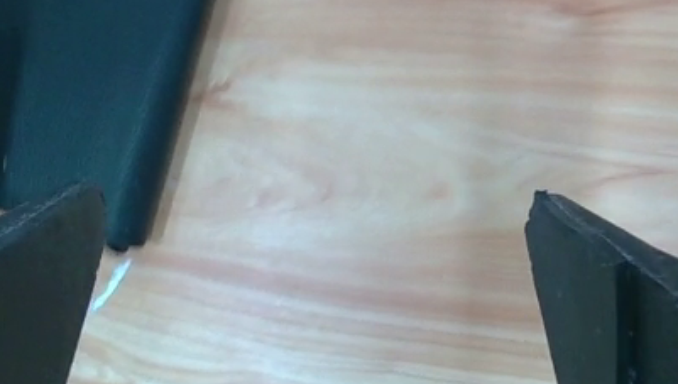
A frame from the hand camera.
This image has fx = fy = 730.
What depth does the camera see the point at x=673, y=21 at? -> roughly 27.5 centimetres
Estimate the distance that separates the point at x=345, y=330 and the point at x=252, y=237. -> roughly 5.6 centimetres
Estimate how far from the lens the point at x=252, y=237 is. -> roughly 31.8 centimetres
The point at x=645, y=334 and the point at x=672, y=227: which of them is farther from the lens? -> the point at x=672, y=227
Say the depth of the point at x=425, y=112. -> roughly 30.0 centimetres
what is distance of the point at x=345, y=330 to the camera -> roughly 30.6 centimetres
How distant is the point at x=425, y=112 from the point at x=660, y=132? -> roughly 9.1 centimetres
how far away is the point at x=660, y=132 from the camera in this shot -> roughly 27.6 centimetres
